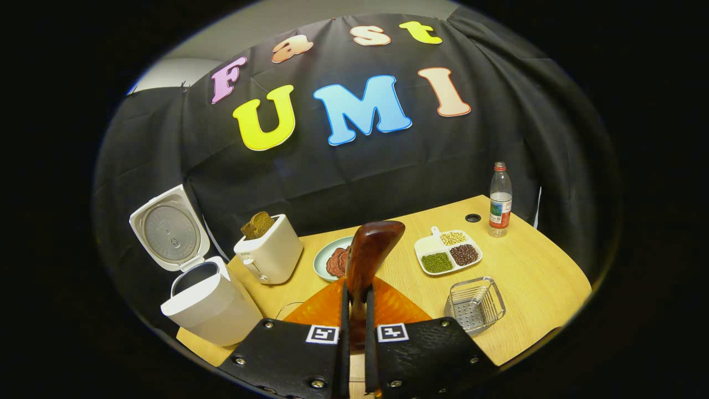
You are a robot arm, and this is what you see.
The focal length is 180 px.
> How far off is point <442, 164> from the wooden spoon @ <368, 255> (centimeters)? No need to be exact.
70
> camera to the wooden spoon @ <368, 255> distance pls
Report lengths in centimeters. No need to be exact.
10
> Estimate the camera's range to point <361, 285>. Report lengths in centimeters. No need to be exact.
11
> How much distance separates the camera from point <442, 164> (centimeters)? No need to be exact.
67
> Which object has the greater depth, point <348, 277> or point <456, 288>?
point <456, 288>
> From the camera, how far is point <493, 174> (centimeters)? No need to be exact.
63
